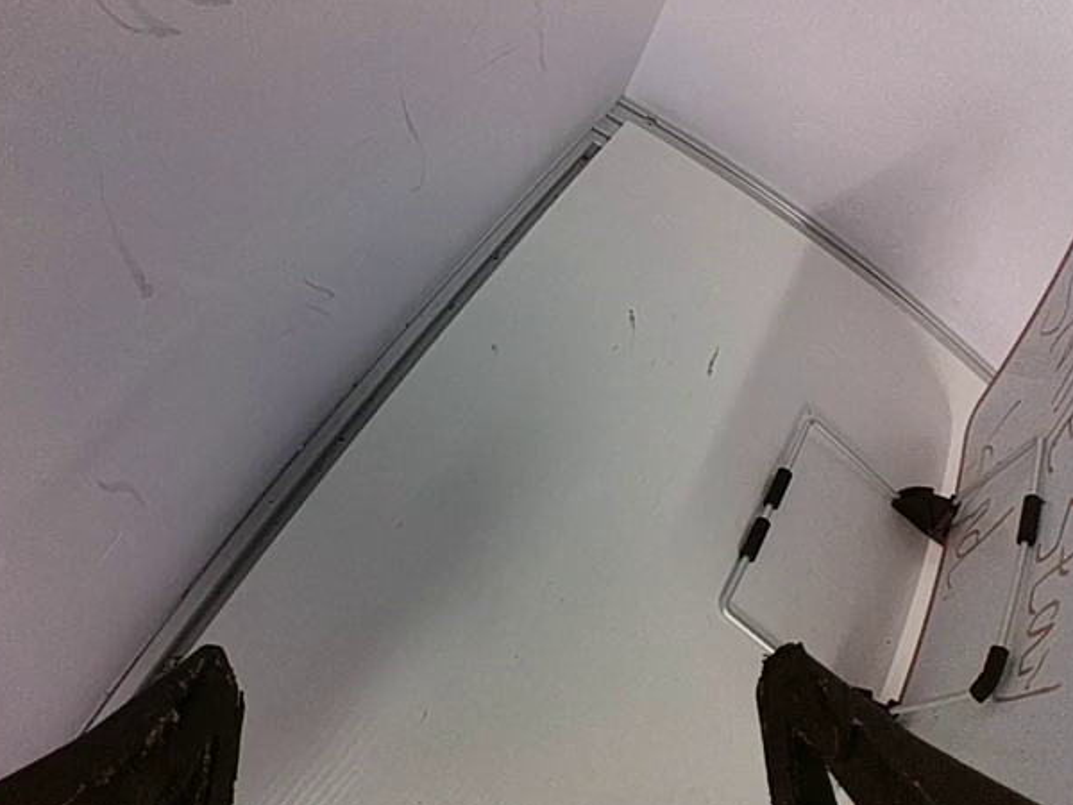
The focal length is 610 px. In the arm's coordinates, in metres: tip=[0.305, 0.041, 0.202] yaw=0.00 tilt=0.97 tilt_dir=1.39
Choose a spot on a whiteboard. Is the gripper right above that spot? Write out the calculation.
Whiteboard: at (478, 628)
Spot straight below the gripper: (402, 678)
Error right in the picture ≈ 0.038 m
Error up in the picture ≈ 0.027 m
Picture right, in the arm's axes = (cos(yaw), sin(yaw)) = (cos(0.00), sin(0.00)) = (1.000, 0.000)
Picture up, in the arm's axes = (-sin(yaw), cos(yaw)) = (0.000, 1.000)
Move = error right · picture right + error up · picture up = 0.038 · (1.000, 0.000) + 0.027 · (0.000, 1.000) = (0.038, 0.027) m
Goal = tip + move = (0.305, 0.041) + (0.038, 0.027) = (0.343, 0.068) m
Length of the move = √(0.038² + 0.027²) = 0.047 m
Lined up (within 0.02 m)? 0.047 ≥ 0.02, so no
